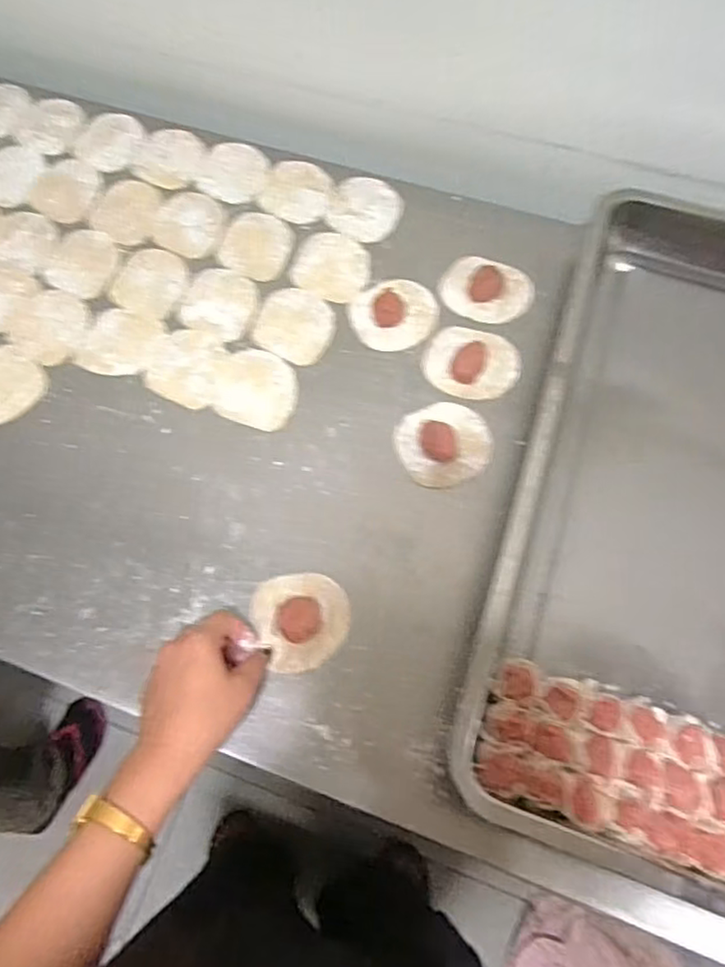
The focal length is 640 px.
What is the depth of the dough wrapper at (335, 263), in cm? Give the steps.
Edges: (298, 250), (367, 283)
True span ≈ 7.9 cm
Span in pixels = √((367 − 298)² + (283 − 250)²) = 76 px
Distance from the camera = focal length × true span ÷ span in pixels = 640 × 7.9 ÷ 76 = 66.5 cm
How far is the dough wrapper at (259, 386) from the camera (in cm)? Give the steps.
Edges: (211, 392), (298, 391)
True span ≈ 8.2 cm
Span in pixels = √((298 − 211)² + (392 − 391)²) = 87 px
Distance from the camera = focal length × true span ÷ span in pixels = 640 × 8.2 ÷ 87 = 60.3 cm
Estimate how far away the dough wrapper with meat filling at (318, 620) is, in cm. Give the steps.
Edges: (248, 617), (351, 617)
True span ≈ 8.2 cm
Span in pixels = 351 − 248 = 103 px
Distance from the camera = focal length × true span ÷ span in pixels = 640 × 8.2 ÷ 103 = 51.0 cm
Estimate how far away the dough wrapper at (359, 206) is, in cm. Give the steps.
Edges: (332, 193), (397, 224)
True span ≈ 7.7 cm
Span in pixels = √((397 − 332)² + (224 − 193)²) = 72 px
Distance from the camera = focal length × true span ÷ span in pixels = 640 × 7.7 ÷ 72 = 68.4 cm
